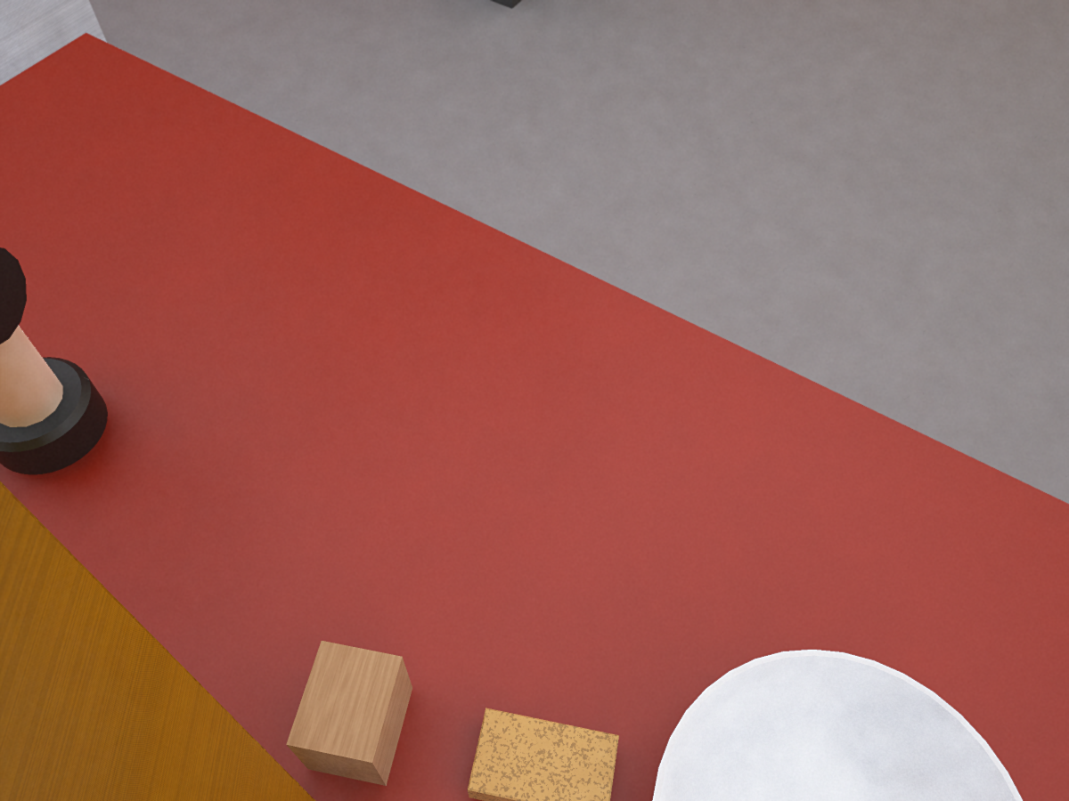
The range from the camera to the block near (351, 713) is 415 mm.
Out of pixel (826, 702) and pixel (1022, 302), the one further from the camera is pixel (1022, 302).
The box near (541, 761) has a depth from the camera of 434 mm.
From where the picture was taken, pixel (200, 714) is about 257 mm away.
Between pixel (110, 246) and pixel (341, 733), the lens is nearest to pixel (341, 733).
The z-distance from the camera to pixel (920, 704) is 426 mm.
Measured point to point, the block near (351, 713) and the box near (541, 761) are 96 mm apart.
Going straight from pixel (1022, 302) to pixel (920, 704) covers 1330 mm.
